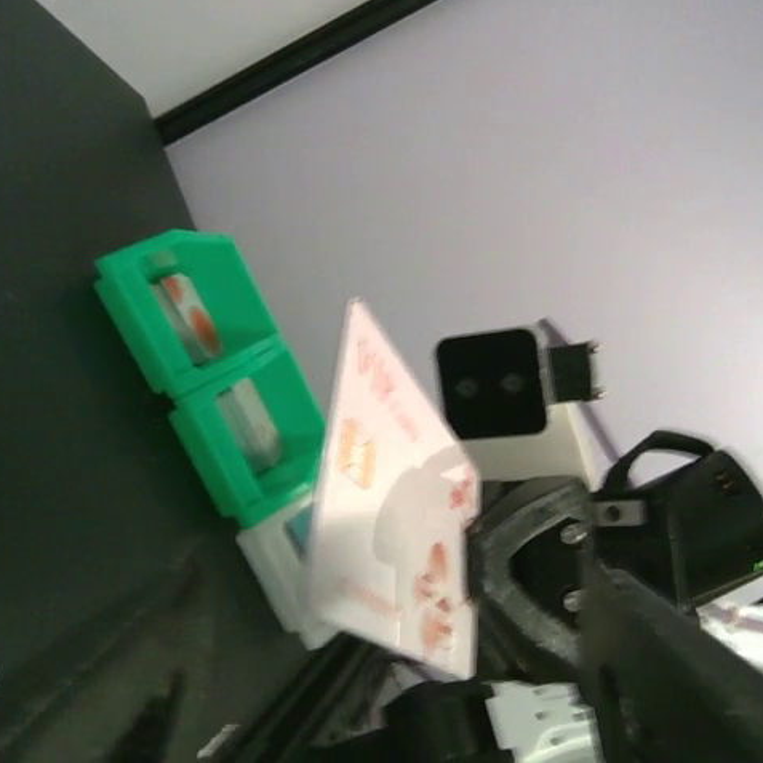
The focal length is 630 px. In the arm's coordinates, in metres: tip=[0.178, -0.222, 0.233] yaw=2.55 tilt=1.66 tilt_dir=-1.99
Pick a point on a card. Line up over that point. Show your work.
Card: pixel (389, 491)
Where the gripper would land: (355, 617)
Error right in the picture ≈ -0.008 m, ignoring height (the point only appears right of the landing spot because of the viewpoint)
Error up in the picture ≈ 0.022 m
Picture right, in the arm's axes = (cos(yaw), sin(yaw)) = (cos(2.55), sin(2.55)) = (-0.830, 0.558)
Picture up, in the arm's axes = (-sin(yaw), cos(yaw)) = (-0.558, -0.830)
Move = error right · picture right + error up · picture up = -0.008 · (-0.830, 0.558) + 0.022 · (-0.558, -0.830) = (-0.006, -0.023) m
Goal = tip + move = (0.178, -0.222) + (-0.006, -0.023) = (0.172, -0.245) m
Distance to move = √((-0.006)² + (-0.023)²) = 0.024 m
Already lined up (within 0.02 m)? 0.024 ≥ 0.02, so no
